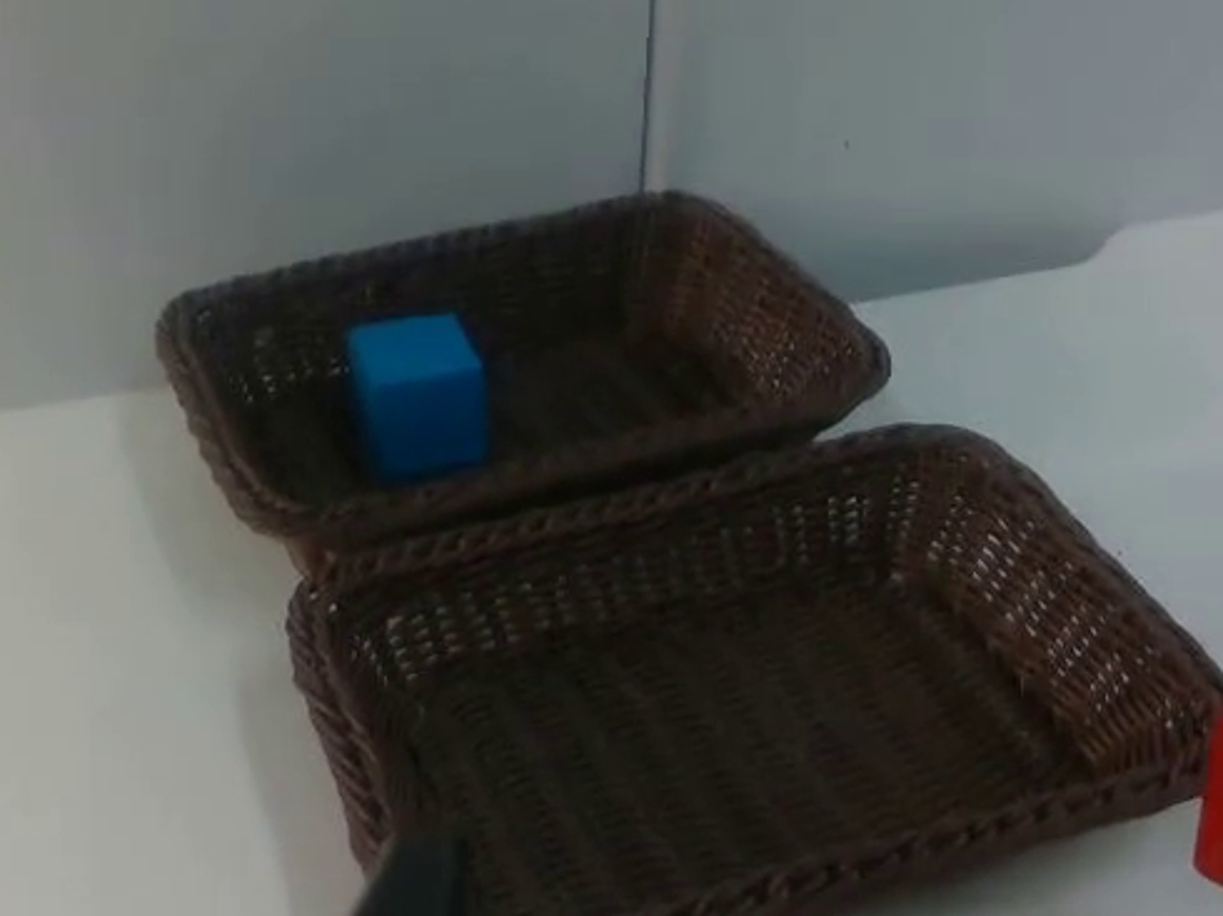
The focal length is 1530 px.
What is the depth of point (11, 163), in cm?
68.0
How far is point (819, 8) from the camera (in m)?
0.740
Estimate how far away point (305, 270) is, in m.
0.717
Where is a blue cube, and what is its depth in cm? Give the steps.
Location: (418, 395)
Edge pixels: (352, 408), (485, 386)
Size in pixels = sqrt((485 - 352)^2 + (408 - 386)^2) = 135 px
Real size ≈ 5.9 cm
Distance from the camera = focal length * real size / size in pixels = 1530 * 5.9 / 135 = 66.9 cm
